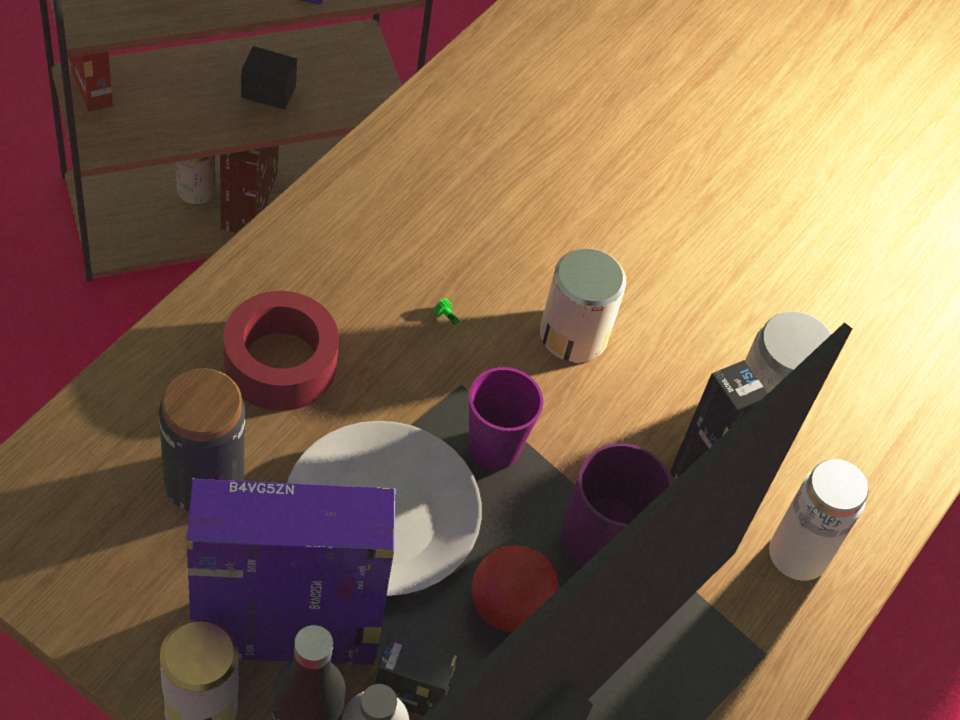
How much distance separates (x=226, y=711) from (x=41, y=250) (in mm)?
1582

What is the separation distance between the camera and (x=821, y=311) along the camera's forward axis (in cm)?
189.9

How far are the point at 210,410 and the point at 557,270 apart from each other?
1.307ft

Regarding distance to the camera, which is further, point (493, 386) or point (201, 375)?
point (493, 386)

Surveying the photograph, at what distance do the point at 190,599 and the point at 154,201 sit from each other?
1608 mm

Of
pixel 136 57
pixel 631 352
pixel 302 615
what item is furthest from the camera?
pixel 136 57

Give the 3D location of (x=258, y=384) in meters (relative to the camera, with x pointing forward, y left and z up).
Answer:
(1.710, 0.220, -0.024)

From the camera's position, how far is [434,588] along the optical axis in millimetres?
1654

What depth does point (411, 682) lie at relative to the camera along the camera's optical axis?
1529 millimetres

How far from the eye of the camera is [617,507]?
1723 mm

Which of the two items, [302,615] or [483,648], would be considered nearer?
[302,615]

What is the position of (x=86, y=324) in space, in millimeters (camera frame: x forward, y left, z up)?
(2848, 651, 59)

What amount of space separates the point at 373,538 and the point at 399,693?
208mm

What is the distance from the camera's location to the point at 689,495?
1196 mm

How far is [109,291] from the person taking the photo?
289.0cm

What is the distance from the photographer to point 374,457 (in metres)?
1.717

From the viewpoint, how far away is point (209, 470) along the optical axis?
5.236 ft
